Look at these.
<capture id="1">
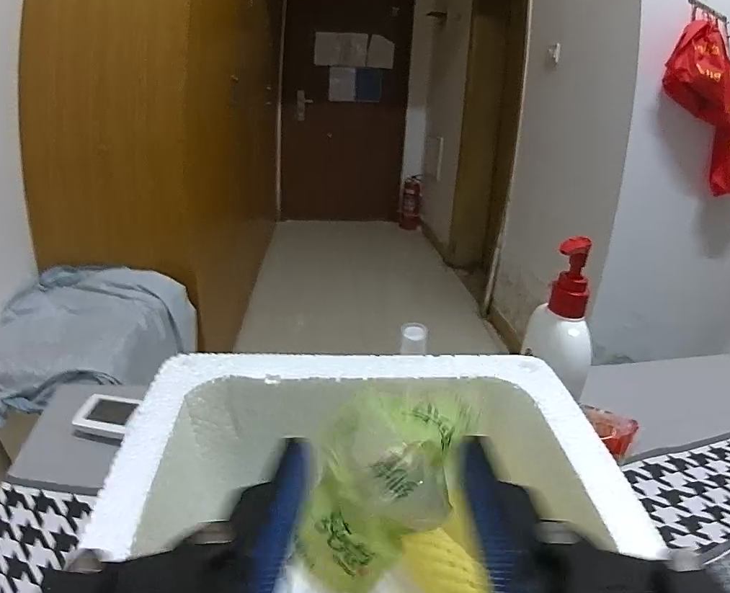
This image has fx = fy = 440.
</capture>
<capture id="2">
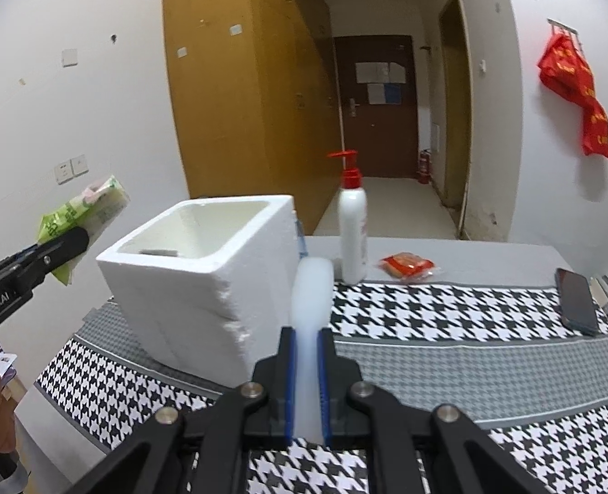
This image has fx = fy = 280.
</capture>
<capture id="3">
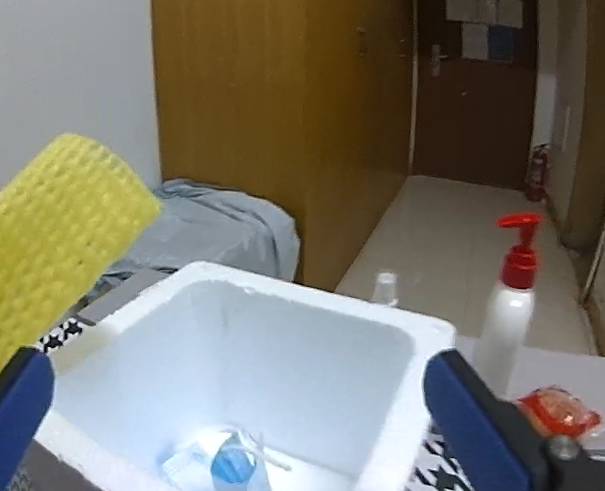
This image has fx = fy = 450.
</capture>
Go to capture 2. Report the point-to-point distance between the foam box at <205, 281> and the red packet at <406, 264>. 33 cm
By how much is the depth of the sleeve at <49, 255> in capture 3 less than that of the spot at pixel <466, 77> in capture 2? 173 cm
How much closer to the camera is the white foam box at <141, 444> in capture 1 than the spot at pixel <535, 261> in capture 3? 16 cm
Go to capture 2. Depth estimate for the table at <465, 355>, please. 27 cm
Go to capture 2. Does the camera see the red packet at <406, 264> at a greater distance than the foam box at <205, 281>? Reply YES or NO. YES
